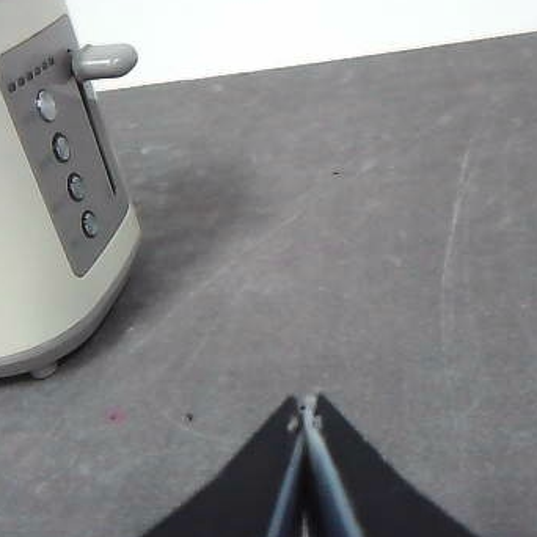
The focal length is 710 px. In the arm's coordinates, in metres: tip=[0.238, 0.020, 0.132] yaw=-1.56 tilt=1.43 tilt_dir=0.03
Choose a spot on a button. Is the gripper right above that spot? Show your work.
Button: pixel (46, 105)
Spot straight below the gripper: below the image
Gap right in the image ≈ -0.123 m
Gap up in the image ≈ 0.236 m
Image right, in the arm's axes = (cos(yaw), sin(yaw)) = (cos(-1.56), sin(-1.56)) = (0.011, -1.000)
Image up, in the arm's axes = (-sin(yaw), cos(yaw)) = (1.000, 0.011)
Move = gap right × image right + gap up × image up = -0.123 × (0.011, -1.000) + 0.236 × (1.000, 0.011) = (0.235, 0.126) m
Target = tip + move = (0.238, 0.020) + (0.235, 0.126) = (0.473, 0.146) m
Length of the move = √(0.235² + 0.126²) = 0.267 m
Lined up (within 0.02 m)? 0.267 ≥ 0.02, so no
